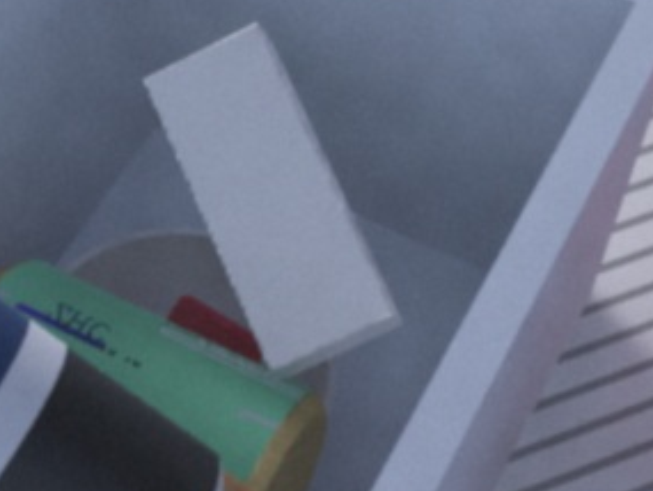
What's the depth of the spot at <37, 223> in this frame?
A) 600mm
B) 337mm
A)
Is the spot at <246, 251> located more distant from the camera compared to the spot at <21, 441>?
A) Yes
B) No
A)
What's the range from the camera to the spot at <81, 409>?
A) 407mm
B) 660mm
A)
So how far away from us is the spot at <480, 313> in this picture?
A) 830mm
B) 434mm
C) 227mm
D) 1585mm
B)
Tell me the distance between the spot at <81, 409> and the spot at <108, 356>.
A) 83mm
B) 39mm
A)
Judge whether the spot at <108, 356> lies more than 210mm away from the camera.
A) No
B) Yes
B)
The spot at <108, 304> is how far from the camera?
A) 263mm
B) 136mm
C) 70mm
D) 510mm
D)
